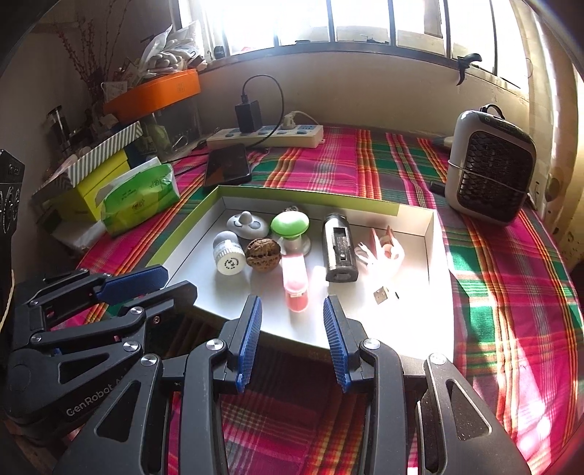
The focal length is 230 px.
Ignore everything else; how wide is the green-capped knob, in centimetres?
approx. 3.3 cm
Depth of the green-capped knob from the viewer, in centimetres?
approx. 19.4 cm
